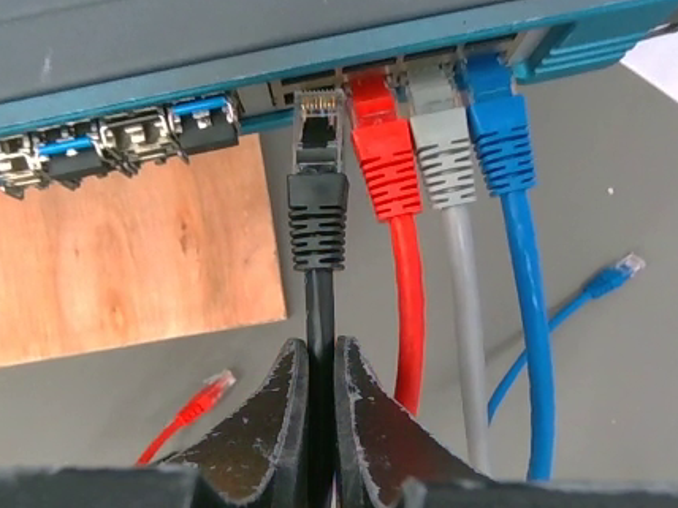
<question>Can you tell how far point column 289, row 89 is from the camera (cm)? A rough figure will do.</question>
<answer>Point column 289, row 89 sits about 14 centimetres away.</answer>
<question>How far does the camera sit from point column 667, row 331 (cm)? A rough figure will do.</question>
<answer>Estimated at 42 centimetres.</answer>
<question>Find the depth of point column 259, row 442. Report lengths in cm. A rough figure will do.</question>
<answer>Somewhere near 9 centimetres.</answer>
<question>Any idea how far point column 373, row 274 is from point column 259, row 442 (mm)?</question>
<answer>Somewhere around 334 millimetres.</answer>
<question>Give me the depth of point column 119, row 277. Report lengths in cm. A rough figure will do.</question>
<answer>It's roughly 41 centimetres from the lens.</answer>
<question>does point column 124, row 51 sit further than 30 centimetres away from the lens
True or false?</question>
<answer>False.</answer>
